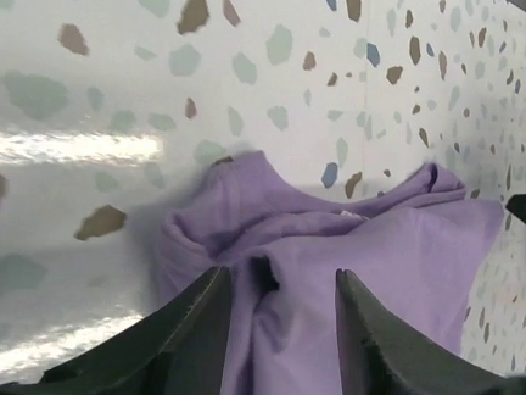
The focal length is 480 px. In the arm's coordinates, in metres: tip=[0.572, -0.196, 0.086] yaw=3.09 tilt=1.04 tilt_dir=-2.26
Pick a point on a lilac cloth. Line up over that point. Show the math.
Lilac cloth: at (417, 241)
Spot straight below the gripper: (194, 254)
Error right in the picture ~ 0.131 m
Error up in the picture ~ -0.008 m (measured in the arm's xy plane; from this camera angle, the point appears above the landing spot)
Picture right, in the arm's axes = (cos(yaw), sin(yaw)) = (cos(3.09), sin(3.09)) = (-0.999, 0.052)
Picture up, in the arm's axes = (-sin(yaw), cos(yaw)) = (-0.052, -0.999)
Move = error right * picture right + error up * picture up = 0.131 * (-0.999, 0.052) + (-0.008) * (-0.052, -0.999) = (-0.130, 0.015) m
Goal = tip + move = (0.572, -0.196) + (-0.130, 0.015) = (0.442, -0.181) m
Distance to move = sqrt((-0.130)**2 + 0.015**2) = 0.131 m
Lined up to begin with (within 0.02 m)? 0.131 >= 0.02, so no
